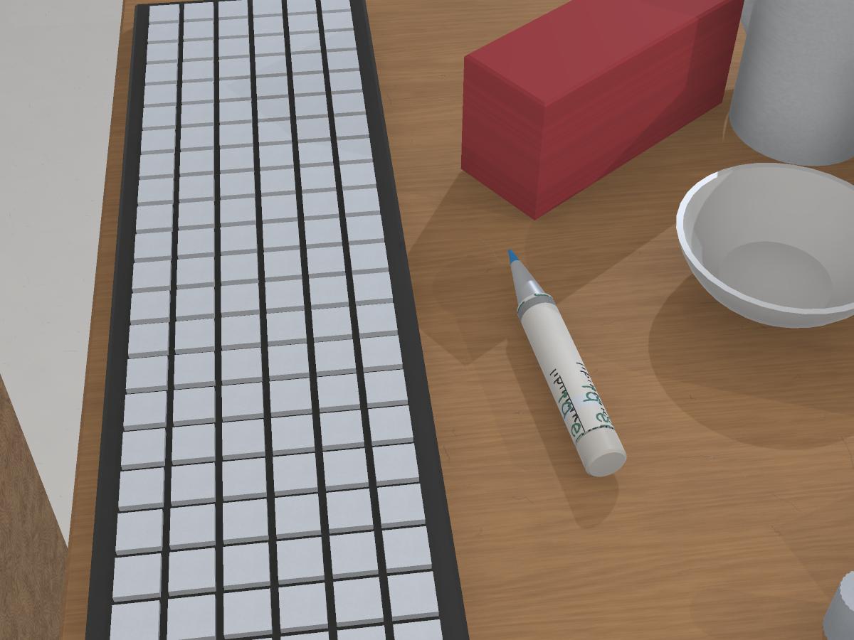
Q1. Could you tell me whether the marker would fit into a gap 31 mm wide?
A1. yep

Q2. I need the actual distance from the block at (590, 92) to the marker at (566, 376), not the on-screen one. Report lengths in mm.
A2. 140 mm

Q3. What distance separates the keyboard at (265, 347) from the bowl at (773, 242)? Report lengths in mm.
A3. 240 mm

